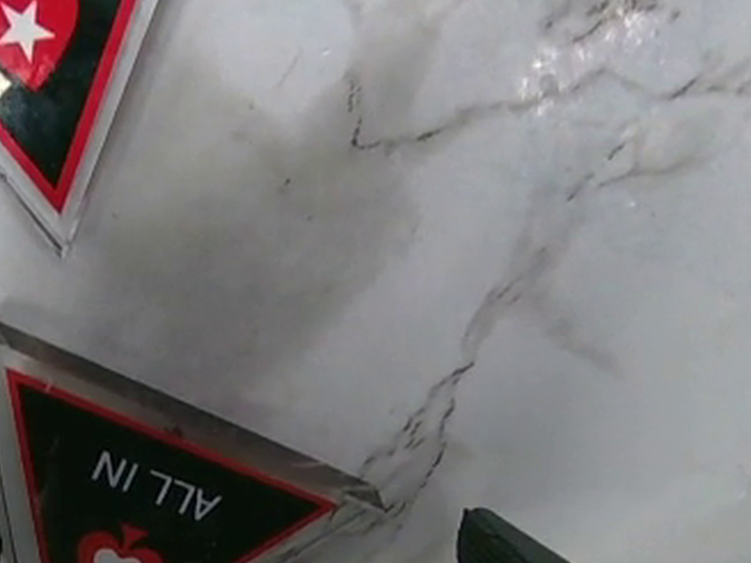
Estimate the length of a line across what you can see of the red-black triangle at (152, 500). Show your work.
True span ≈ 3.9 cm
Edge pixels: (35, 522), (271, 478)
Span in pixels = √((271 − 35)² + (522 − 478)²) = 240 px
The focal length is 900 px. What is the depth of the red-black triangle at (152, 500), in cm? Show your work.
Distance = focal length × true span ÷ span in pixels = 900 × 3.9 ÷ 240 = 14.6 cm
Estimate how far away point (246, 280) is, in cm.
14.0
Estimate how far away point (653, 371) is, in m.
0.150
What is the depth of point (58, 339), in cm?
14.1
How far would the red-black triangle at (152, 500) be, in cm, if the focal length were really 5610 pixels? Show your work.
Distance = focal length × true span ÷ span in pixels = 5610 × 3.9 ÷ 240 = 91.2 cm
